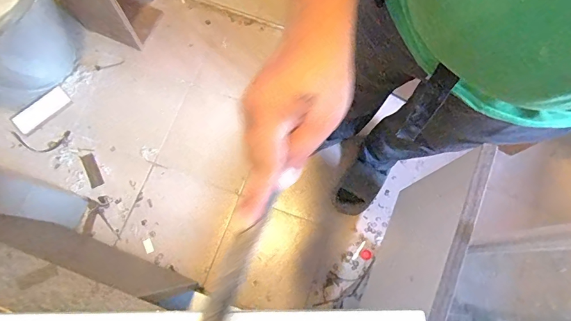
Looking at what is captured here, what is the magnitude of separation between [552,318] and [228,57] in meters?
1.290

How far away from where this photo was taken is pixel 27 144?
1.241 m

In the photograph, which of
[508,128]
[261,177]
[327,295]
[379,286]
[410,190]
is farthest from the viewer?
[327,295]

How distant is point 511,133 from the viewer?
55.1 cm

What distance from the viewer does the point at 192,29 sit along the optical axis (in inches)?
54.35

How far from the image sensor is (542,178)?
138.3cm

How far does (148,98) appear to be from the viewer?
4.322ft

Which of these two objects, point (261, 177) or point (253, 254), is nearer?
point (261, 177)

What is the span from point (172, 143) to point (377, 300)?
0.814 meters

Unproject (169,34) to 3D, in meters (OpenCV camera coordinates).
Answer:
(-0.418, -0.455, 1.379)

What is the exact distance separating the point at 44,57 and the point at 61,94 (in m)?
0.143

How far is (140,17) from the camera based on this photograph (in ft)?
4.439

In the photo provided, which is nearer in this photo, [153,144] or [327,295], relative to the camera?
[327,295]

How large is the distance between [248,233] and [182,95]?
0.538 meters

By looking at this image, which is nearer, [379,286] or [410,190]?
[379,286]

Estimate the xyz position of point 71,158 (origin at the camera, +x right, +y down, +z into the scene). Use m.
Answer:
(-0.694, -0.005, 1.236)

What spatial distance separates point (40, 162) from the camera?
122.0 cm

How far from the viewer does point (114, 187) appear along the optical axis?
122.2 centimetres

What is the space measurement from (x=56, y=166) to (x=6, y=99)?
11.89 inches

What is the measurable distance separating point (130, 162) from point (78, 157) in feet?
0.552

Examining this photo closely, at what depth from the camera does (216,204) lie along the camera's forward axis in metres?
1.211

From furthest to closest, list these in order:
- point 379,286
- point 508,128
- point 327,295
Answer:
point 327,295 → point 379,286 → point 508,128

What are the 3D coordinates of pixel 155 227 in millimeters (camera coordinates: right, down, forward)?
(-401, 207, 1178)
